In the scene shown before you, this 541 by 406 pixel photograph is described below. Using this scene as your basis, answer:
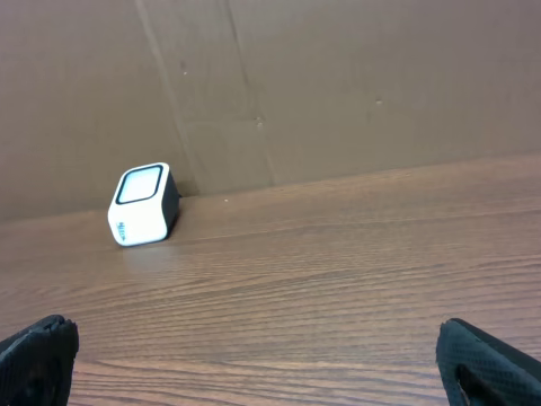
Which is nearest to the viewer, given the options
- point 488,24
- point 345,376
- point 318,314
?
point 345,376

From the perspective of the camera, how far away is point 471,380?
82 millimetres

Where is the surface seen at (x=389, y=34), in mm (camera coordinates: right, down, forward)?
(169, -240, 520)

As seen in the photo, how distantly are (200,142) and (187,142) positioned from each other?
0.080 feet

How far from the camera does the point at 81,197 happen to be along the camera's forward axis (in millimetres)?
779

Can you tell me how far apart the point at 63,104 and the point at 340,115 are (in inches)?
20.18

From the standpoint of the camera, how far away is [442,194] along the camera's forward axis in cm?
50.3

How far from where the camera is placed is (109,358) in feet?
1.187

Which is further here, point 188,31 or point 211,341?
point 188,31

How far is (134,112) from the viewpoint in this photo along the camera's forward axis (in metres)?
0.653

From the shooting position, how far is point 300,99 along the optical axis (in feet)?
1.926

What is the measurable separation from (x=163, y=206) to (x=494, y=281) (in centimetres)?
43.7

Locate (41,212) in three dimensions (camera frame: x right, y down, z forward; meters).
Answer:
(-0.531, 0.022, 0.831)

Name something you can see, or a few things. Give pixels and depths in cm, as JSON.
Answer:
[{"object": "brown cardboard backdrop", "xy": [357, 79], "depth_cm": 55.6}, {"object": "scanner", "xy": [144, 204], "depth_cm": 55.2}]

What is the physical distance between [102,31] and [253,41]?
0.256 metres

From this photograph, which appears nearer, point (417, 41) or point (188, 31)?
point (417, 41)

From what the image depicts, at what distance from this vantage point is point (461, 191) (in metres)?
0.499

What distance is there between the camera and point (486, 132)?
0.559 meters
